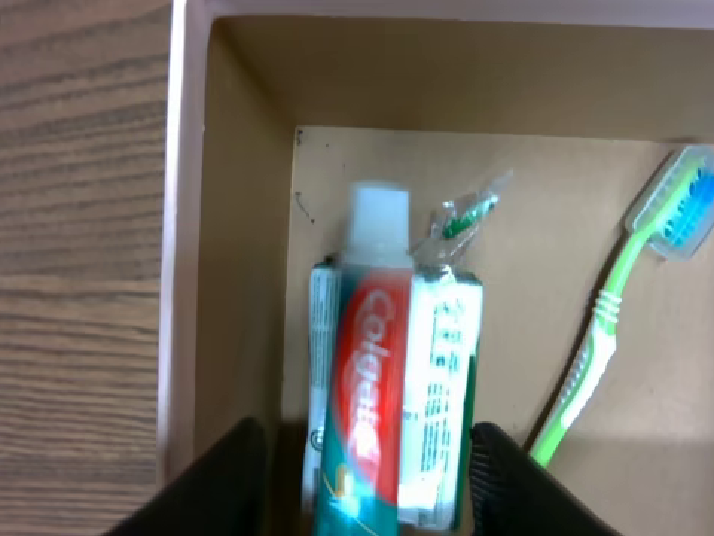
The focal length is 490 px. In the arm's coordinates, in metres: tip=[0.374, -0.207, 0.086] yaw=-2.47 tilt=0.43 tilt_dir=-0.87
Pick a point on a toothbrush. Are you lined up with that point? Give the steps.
Toothbrush: pixel (676, 210)
Going straight down, the gripper lands at: (368, 414)
Error right in the image ≈ 0.108 m
Error up in the image ≈ 0.054 m
Image right, in the arm's axes = (cos(yaw), sin(yaw)) = (cos(-2.47), sin(-2.47)) = (-0.783, -0.622)
Image up, in the arm's axes = (-sin(yaw), cos(yaw)) = (0.622, -0.783)
Move = error right * image right + error up * image up = 0.108 * (-0.783, -0.622) + 0.054 * (0.622, -0.783) = (-0.051, -0.109) m
New position = tip + move = (0.374, -0.207) + (-0.051, -0.109) = (0.323, -0.316) m
Length of the move = sqrt((-0.051)^2 + (-0.109)^2) = 0.120 m
Lined up (within 0.02 m)? 0.120 >= 0.02, so no
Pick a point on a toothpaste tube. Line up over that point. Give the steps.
Toothpaste tube: pixel (356, 508)
Going straight down, the gripper lands at: (368, 414)
Error right in the image ≈ -0.003 m
Error up in the image ≈ -0.025 m
Image right, in the arm's axes = (cos(yaw), sin(yaw)) = (cos(-2.47), sin(-2.47)) = (-0.783, -0.622)
Image up, in the arm's axes = (-sin(yaw), cos(yaw)) = (0.622, -0.783)
Move = error right * image right + error up * image up = -0.003 * (-0.783, -0.622) + (-0.025) * (0.622, -0.783) = (-0.013, 0.021) m
New position = tip + move = (0.374, -0.207) + (-0.013, 0.021) = (0.361, -0.186) m
Length of the move = sqrt((-0.013)^2 + 0.021^2) = 0.025 m
Already lined up (within 0.02 m)? 0.025 >= 0.02, so no
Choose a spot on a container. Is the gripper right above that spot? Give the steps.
Container: pixel (424, 94)
Going straight down, the gripper lands at: (368, 414)
Error right in the image ≈ 0.015 m
Error up in the image ≈ 0.084 m
Image right, in the arm's axes = (cos(yaw), sin(yaw)) = (cos(-2.47), sin(-2.47)) = (-0.783, -0.622)
Image up, in the arm's axes = (-sin(yaw), cos(yaw)) = (0.622, -0.783)
Move = error right * image right + error up * image up = 0.015 * (-0.783, -0.622) + 0.084 * (0.622, -0.783) = (0.041, -0.075) m
New position = tip + move = (0.374, -0.207) + (0.041, -0.075) = (0.415, -0.282) m
Length of the move = sqrt(0.041^2 + (-0.075)^2) = 0.085 m
Lined up (within 0.02 m)? 0.085 >= 0.02, so no
